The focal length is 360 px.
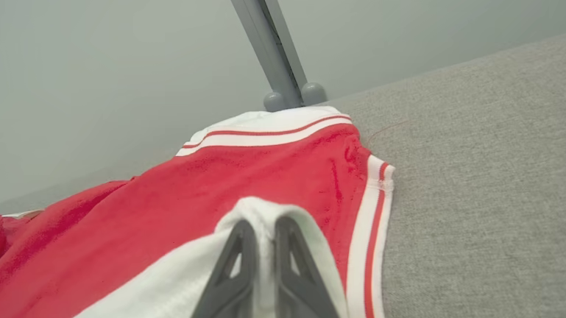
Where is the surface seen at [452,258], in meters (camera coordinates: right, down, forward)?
(0.075, 0.045, 0.163)

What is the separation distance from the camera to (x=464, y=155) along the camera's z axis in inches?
8.36

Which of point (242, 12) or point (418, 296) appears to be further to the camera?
point (242, 12)

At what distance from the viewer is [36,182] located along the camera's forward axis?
0.911 m

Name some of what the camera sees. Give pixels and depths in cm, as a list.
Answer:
- post (248, 4): 59.7 cm

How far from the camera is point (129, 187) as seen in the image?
0.287 meters

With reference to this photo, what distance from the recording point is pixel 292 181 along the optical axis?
233mm

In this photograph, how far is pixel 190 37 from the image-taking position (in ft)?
2.082

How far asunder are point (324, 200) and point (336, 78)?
472 millimetres

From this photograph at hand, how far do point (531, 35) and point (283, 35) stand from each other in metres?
0.362

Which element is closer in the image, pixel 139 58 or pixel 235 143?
pixel 235 143

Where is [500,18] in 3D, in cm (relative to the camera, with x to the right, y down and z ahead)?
(30.6, -19.9, 55.1)

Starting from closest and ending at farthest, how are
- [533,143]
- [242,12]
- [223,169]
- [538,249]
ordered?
[538,249], [533,143], [223,169], [242,12]

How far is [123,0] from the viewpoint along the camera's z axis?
60.7 centimetres

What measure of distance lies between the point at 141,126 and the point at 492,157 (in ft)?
2.303

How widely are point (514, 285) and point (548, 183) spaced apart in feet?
0.199

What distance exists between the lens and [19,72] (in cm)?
71.2

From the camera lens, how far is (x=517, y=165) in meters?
0.193
